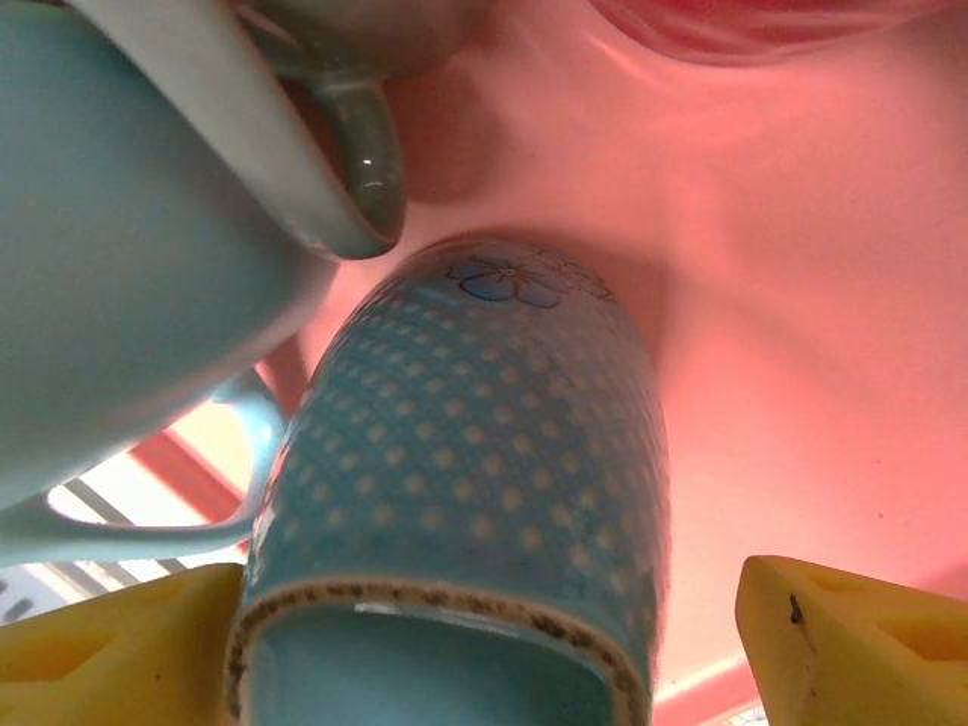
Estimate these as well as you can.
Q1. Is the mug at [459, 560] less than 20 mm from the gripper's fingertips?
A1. Nope.

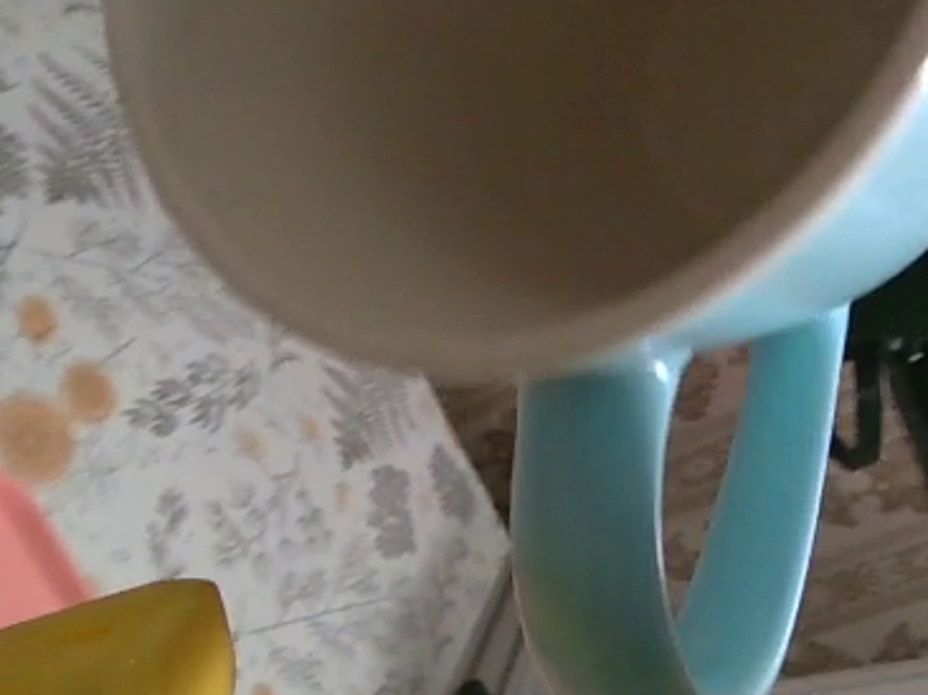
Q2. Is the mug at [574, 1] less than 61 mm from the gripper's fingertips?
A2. Nope.

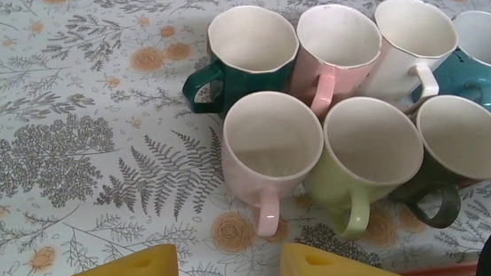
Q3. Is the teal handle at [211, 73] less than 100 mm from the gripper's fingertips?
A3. Nope.

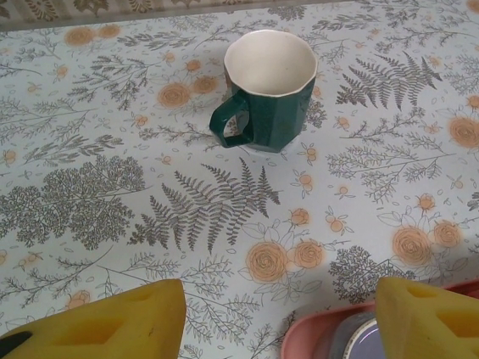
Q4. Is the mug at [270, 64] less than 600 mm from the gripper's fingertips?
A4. Yep.

